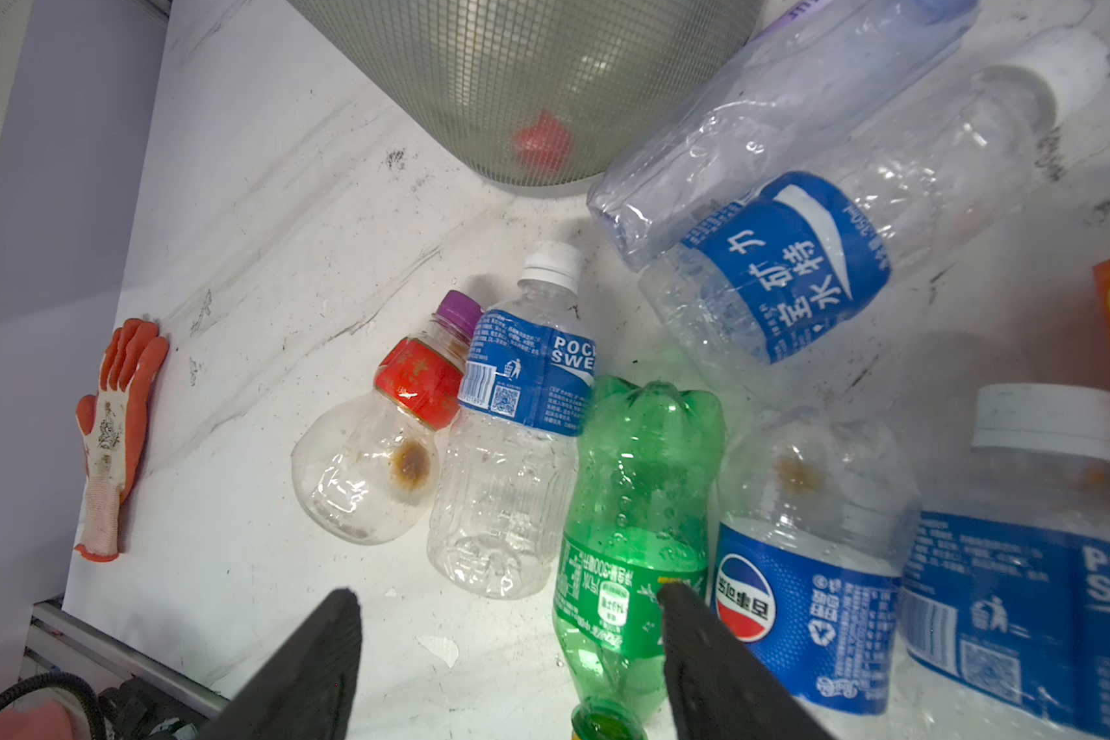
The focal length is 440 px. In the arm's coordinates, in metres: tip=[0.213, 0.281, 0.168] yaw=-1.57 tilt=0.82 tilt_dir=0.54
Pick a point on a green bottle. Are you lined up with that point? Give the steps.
Green bottle: pixel (652, 436)
Where the gripper would land, going straight down: (614, 536)
Offset right in the image ≈ 0.017 m
Offset up in the image ≈ 0.037 m
Image right, in the arm's axes = (cos(yaw), sin(yaw)) = (cos(-1.57), sin(-1.57)) = (0.001, -1.000)
Image up, in the arm's axes = (-sin(yaw), cos(yaw)) = (1.000, 0.001)
Move = offset right × image right + offset up × image up = 0.017 × (0.001, -1.000) + 0.037 × (1.000, 0.001) = (0.037, -0.017) m
Target = tip + move = (0.213, 0.281) + (0.037, -0.017) = (0.250, 0.264) m
Distance to move = √(0.037² + (-0.017)²) = 0.041 m
Lined up (within 0.02 m)? 0.041 ≥ 0.02, so no
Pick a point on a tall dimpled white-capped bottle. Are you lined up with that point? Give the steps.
Tall dimpled white-capped bottle: pixel (509, 462)
Where the gripper would land, going straight down: (614, 536)
Offset right in the image ≈ -0.046 m
Offset up in the image ≈ 0.027 m
Image right, in the arm's axes = (cos(yaw), sin(yaw)) = (cos(-1.57), sin(-1.57)) = (0.001, -1.000)
Image up, in the arm's axes = (-sin(yaw), cos(yaw)) = (1.000, 0.001)
Move = offset right × image right + offset up × image up = -0.046 × (0.001, -1.000) + 0.027 × (1.000, 0.001) = (0.027, 0.046) m
Target = tip + move = (0.213, 0.281) + (0.027, 0.046) = (0.240, 0.327) m
Distance to move = √(0.027² + 0.046²) = 0.053 m
Lined up (within 0.02 m)? 0.053 ≥ 0.02, so no
